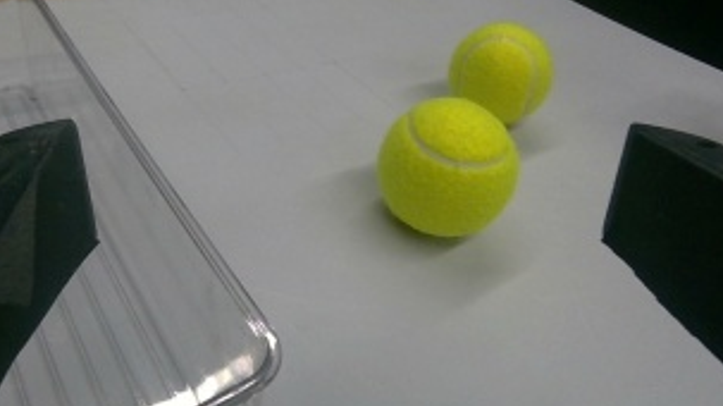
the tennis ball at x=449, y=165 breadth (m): 0.063
